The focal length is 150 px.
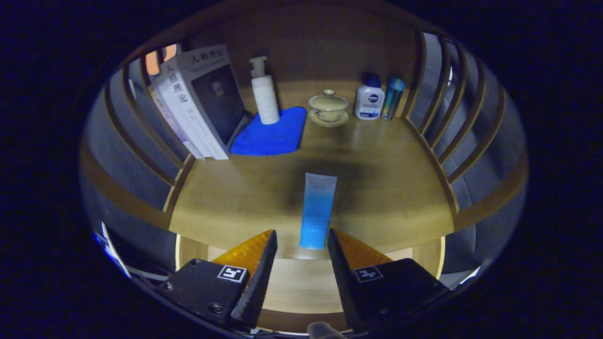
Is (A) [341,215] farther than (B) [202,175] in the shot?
No

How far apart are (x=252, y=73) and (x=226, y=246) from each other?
35.9 centimetres

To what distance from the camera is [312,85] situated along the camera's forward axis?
0.29m

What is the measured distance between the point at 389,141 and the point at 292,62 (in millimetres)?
282

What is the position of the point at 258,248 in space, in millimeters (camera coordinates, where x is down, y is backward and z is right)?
(71, -103, -38)

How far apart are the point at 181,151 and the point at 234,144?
13.6cm

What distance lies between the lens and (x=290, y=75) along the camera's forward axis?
0.26 m

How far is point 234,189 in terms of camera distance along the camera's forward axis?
0.23 m

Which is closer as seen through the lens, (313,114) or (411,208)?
(411,208)

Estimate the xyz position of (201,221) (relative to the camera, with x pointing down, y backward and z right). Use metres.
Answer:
(0.096, -0.194, -0.173)

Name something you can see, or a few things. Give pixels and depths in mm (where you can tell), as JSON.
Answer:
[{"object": "white pump bottle", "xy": [264, 94], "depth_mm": 263}, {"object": "counter stand leaning books", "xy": [198, 103], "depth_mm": 165}, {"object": "open drawer", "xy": [301, 287]}, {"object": "saucer", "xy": [329, 124], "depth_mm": 296}, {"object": "slim teal bottle", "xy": [392, 99], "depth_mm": 275}, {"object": "blue cloth", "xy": [271, 134], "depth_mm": 289}]

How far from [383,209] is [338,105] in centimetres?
22.7

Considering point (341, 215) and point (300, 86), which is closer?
point (341, 215)

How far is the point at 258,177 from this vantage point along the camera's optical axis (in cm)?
24.6

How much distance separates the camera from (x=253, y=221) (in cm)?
19.7

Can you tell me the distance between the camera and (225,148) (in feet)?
0.88

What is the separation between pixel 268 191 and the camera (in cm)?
22.7

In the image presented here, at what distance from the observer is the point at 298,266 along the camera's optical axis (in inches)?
9.36
